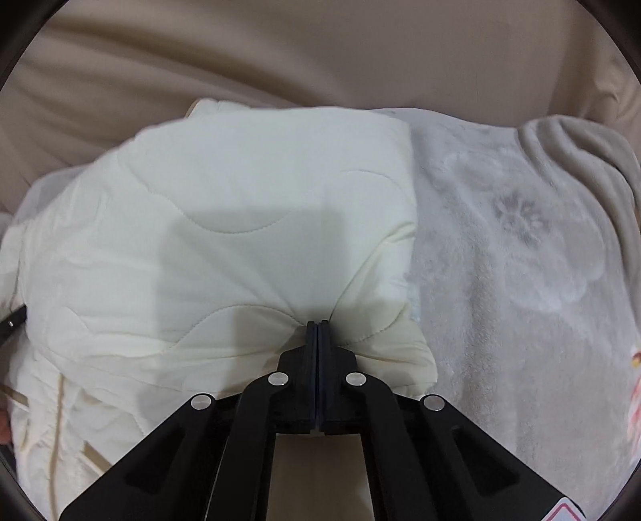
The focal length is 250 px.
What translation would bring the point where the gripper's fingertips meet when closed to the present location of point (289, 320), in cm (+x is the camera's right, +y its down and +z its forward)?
(-1.9, -0.8, 0.3)

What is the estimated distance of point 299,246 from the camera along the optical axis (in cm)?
13.5

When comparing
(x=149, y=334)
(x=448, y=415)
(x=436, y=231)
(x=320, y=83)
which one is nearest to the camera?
(x=448, y=415)

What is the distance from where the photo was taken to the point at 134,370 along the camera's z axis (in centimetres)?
11.6

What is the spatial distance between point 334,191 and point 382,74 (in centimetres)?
19.6

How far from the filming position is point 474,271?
0.148m

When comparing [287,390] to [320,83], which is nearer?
[287,390]

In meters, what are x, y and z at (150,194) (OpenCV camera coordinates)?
(-0.114, -0.049, 0.129)

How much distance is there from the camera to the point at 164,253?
128 millimetres

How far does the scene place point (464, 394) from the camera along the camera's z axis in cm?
11.0

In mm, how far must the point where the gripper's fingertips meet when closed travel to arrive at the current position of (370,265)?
45

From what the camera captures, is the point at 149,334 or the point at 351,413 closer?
the point at 351,413

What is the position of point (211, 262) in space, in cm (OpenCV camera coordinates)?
(-6.2, -0.3, 13.0)

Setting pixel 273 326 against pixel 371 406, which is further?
pixel 273 326

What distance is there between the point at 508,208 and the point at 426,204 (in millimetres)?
90

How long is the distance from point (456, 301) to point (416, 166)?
132 millimetres

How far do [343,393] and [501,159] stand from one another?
29.3 cm

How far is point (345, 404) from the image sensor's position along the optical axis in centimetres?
7.1

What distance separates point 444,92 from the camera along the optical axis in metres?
0.218

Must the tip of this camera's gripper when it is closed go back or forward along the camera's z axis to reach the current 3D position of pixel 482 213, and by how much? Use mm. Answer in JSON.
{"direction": "forward", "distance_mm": 45}

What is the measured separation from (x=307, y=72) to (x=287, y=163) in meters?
0.162

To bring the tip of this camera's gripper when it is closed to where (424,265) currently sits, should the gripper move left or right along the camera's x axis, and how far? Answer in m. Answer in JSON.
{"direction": "right", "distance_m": 0.066}

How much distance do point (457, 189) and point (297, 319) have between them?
17.5 centimetres

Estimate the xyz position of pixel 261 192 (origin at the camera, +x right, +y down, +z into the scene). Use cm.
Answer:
(-3.5, -4.4, 13.7)

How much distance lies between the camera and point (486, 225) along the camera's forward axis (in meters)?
0.168

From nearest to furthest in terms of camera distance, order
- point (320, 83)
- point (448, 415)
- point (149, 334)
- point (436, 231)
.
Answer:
point (448, 415), point (149, 334), point (436, 231), point (320, 83)

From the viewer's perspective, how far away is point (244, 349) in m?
0.126
